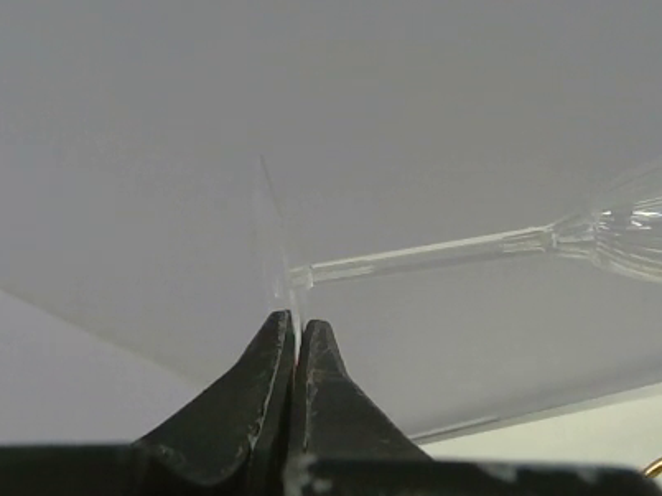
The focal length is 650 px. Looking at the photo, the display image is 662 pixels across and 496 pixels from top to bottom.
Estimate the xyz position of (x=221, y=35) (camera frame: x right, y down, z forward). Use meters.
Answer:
(-0.058, -0.111, 0.340)

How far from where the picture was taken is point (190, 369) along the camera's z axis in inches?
25.81

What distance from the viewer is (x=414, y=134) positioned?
37.8 cm

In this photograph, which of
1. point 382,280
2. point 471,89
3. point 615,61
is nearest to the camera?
point 615,61

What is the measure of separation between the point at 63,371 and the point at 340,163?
13.65 inches

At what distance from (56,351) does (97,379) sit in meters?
0.047

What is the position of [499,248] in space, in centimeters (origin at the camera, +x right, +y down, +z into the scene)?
(11.6, 0.0, 44.7)

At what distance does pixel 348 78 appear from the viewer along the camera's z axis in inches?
13.90

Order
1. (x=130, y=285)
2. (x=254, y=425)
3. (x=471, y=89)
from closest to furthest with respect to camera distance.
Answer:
(x=254, y=425) → (x=471, y=89) → (x=130, y=285)

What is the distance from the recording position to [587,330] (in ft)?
1.694

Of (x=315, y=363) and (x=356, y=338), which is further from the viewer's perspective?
(x=356, y=338)

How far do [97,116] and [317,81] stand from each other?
14.0 centimetres

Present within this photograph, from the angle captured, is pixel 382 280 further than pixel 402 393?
No

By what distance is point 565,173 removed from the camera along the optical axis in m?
0.387

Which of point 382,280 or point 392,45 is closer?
point 392,45

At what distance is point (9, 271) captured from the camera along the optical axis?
0.543 m

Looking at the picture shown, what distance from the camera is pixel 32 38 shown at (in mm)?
352

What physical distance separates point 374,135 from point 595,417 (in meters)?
0.350

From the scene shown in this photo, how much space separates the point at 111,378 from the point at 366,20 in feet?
1.436

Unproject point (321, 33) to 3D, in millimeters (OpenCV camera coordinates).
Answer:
(-5, -110, 333)

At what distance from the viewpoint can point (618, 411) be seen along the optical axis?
1.820ft

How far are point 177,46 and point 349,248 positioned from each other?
188 millimetres

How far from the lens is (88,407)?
585mm
